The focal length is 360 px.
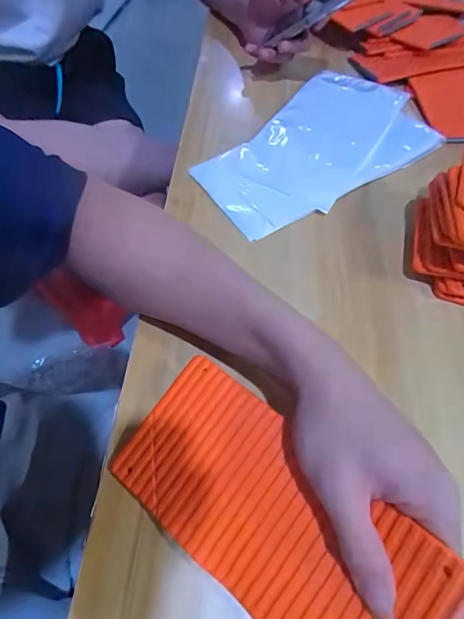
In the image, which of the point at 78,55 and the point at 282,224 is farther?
the point at 78,55

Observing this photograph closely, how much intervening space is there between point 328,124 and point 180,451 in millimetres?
419

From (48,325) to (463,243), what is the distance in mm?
1047

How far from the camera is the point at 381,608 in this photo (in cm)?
17.5

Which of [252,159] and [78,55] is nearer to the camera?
[252,159]

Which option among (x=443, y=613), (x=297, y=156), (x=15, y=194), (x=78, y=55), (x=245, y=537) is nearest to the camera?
(x=443, y=613)

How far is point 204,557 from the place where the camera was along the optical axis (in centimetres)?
21.4

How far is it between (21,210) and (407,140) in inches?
16.98

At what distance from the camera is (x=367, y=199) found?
15.95 inches

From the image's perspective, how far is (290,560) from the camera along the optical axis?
8.00 inches

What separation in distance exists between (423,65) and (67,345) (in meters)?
1.04

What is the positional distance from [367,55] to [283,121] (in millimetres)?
271

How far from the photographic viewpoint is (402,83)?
0.56m

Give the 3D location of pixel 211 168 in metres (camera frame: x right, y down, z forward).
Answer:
(-0.023, -0.161, 0.414)

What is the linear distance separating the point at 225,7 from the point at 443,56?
381 mm

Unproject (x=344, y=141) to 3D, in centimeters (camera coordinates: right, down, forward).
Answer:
(13.6, -20.5, 43.8)

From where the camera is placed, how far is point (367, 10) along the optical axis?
0.61 meters

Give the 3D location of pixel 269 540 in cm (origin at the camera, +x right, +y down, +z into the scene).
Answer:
(2.2, 13.4, 21.0)

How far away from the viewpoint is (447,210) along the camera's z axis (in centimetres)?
31.9

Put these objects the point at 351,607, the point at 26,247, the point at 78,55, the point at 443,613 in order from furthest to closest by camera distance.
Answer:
the point at 78,55
the point at 26,247
the point at 351,607
the point at 443,613

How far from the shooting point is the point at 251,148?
0.43 meters

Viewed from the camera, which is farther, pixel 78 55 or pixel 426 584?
pixel 78 55

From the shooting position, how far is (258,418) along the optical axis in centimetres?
23.5
